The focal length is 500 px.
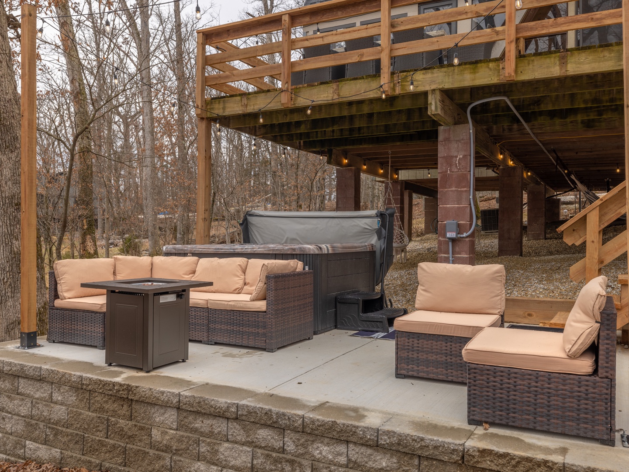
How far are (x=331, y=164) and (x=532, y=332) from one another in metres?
7.03

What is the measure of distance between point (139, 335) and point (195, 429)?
951mm

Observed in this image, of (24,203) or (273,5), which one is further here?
(273,5)

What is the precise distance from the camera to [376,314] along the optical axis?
17.7 feet

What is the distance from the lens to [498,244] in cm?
1082

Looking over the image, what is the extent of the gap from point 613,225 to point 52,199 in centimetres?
1413

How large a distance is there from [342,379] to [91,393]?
1792 millimetres

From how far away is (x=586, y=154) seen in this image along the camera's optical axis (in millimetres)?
10187

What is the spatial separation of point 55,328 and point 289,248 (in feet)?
7.76

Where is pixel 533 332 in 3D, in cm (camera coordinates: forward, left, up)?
(318, -141, -62)

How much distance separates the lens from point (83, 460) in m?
3.62

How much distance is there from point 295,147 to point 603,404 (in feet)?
25.8

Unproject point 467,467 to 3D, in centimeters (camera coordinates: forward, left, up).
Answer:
(235, -73, -110)

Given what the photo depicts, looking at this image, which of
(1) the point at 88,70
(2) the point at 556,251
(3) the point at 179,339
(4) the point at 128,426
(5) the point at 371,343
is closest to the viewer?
(4) the point at 128,426

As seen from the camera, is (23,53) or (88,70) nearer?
(23,53)

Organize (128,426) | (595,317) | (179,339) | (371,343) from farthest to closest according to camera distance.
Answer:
(371,343) > (179,339) > (128,426) > (595,317)

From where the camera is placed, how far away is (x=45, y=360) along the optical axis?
4042 millimetres

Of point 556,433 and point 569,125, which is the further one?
point 569,125

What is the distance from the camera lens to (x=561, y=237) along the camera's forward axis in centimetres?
1370

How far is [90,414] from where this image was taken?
3564mm

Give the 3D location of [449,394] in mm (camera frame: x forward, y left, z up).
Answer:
(3177, -867, -1021)

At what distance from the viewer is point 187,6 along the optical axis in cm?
1303

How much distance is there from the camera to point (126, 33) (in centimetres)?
1153
